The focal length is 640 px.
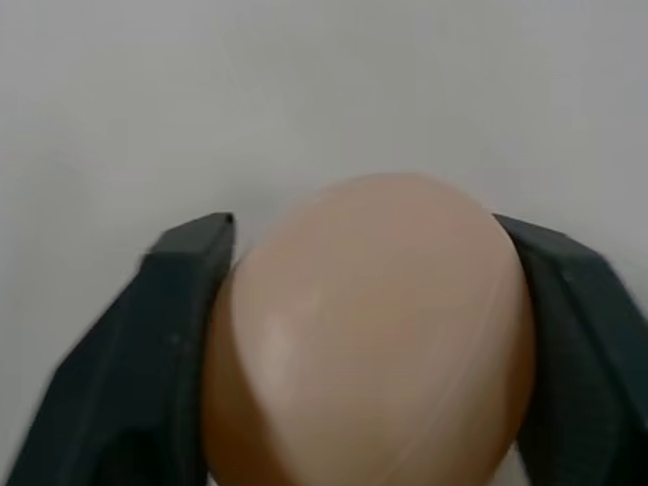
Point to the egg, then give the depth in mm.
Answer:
(370, 362), 67 mm

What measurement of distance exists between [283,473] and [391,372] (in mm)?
15

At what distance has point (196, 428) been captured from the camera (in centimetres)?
6.9

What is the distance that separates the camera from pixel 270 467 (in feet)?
0.223

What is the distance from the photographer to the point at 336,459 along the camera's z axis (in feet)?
0.217

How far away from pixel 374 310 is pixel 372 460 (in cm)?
1.5

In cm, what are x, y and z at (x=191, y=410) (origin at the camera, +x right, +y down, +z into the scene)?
(-1.4, 1.7, 6.6)

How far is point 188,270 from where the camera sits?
0.074m

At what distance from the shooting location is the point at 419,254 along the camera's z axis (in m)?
0.074

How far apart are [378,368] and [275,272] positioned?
0.67 inches

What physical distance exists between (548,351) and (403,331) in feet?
0.060

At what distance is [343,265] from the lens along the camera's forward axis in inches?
2.87

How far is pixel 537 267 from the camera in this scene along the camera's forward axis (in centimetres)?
7.8

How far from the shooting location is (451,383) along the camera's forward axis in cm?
6.8

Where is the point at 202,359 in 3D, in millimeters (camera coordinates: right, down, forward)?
(-14, 13, 72)
